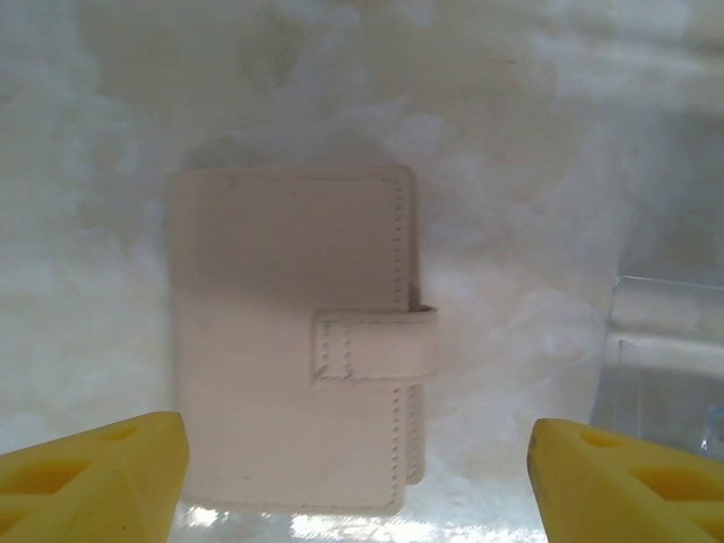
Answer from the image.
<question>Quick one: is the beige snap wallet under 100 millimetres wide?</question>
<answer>Yes</answer>
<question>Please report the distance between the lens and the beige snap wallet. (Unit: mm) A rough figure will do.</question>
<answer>131</answer>
